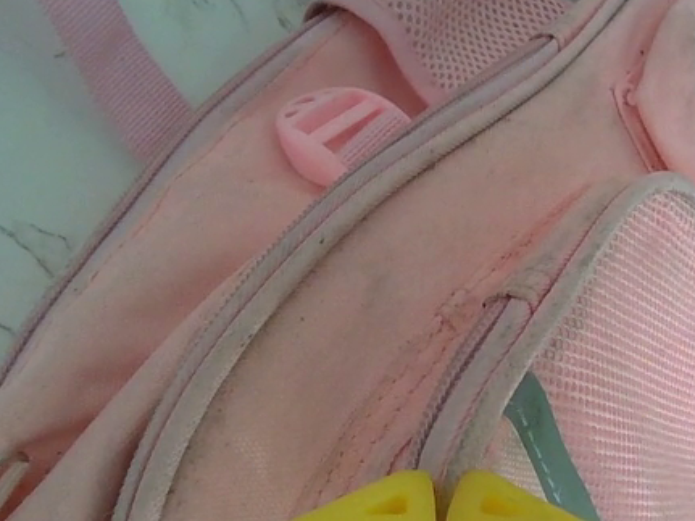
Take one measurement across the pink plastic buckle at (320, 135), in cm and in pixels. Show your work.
Real size ≈ 3.0 cm
Opposite edges: (289, 158), (377, 95)
Apparent size = √((377 - 289)² + (158 - 95)²) = 108 px
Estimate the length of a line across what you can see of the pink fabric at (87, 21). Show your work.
Real size ≈ 1.9 cm
Opposite edges: (63, 40), (115, 1)
Apparent size = √((115 - 63)² + (40 - 1)²) = 65 px
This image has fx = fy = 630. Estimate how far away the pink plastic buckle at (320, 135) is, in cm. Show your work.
Depth = focal length · real size / apparent size = 630 · 3.0 / 108 = 17.5 cm
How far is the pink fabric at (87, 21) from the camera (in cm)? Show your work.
Depth = focal length · real size / apparent size = 630 · 1.9 / 65 = 18.4 cm
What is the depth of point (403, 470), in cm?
10.0
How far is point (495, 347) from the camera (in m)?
0.109
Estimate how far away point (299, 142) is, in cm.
16.6
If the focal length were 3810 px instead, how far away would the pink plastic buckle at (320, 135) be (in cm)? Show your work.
Depth = focal length · real size / apparent size = 3810 · 3.0 / 108 = 105.8 cm
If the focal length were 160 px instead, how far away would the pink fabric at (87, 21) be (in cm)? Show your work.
Depth = focal length · real size / apparent size = 160 · 1.9 / 65 = 4.7 cm
